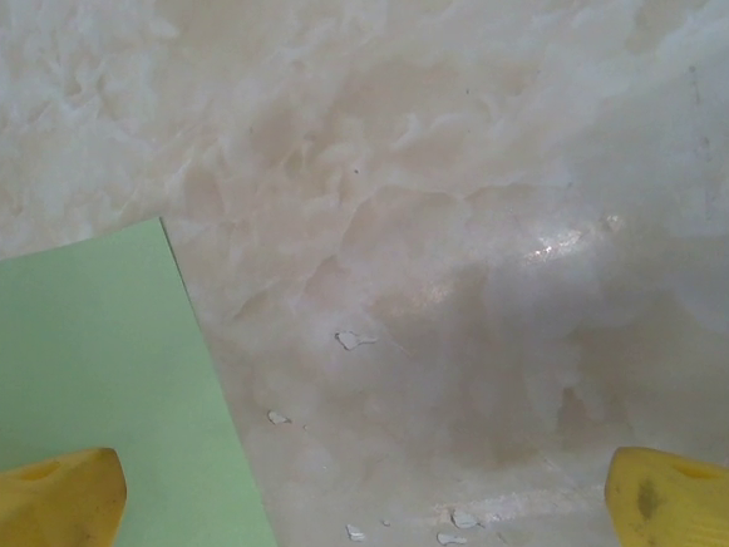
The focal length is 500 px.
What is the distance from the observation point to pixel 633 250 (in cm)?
13.1

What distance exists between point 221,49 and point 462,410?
160 millimetres

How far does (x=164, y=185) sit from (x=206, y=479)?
0.447 ft

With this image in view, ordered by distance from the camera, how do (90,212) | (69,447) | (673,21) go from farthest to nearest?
(69,447), (90,212), (673,21)

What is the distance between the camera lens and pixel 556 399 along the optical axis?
0.146m

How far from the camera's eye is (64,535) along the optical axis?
75 millimetres

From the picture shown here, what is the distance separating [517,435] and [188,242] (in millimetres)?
152

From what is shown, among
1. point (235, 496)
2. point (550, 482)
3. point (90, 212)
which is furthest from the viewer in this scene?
point (90, 212)

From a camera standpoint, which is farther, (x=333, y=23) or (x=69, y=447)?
(x=69, y=447)

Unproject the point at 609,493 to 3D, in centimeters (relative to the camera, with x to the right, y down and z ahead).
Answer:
(4.7, 4.2, 9.2)

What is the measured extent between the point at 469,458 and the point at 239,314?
0.349 ft

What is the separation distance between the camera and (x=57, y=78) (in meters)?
0.244

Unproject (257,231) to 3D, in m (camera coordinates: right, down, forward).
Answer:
(-0.042, -0.016, 0.194)

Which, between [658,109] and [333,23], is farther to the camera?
[333,23]

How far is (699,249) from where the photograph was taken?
0.124 meters

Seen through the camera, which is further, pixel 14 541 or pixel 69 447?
pixel 69 447

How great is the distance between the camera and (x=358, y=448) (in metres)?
0.183

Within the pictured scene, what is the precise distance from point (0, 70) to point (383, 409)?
274mm

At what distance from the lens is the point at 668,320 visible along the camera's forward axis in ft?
0.423

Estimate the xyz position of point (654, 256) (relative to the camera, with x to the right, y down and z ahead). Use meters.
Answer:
(0.076, -0.004, 0.129)

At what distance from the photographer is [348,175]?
171 millimetres

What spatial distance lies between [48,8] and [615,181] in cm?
26.7

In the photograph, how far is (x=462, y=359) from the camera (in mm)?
159
